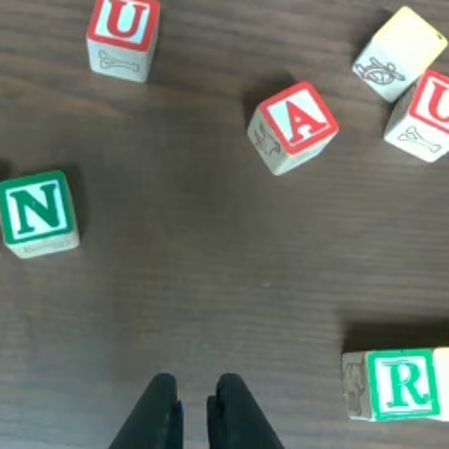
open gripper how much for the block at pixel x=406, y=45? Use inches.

1.1

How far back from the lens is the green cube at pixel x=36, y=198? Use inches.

9.4

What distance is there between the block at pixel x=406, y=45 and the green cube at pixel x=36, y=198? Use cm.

19.2

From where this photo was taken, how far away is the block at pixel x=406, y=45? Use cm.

27.5

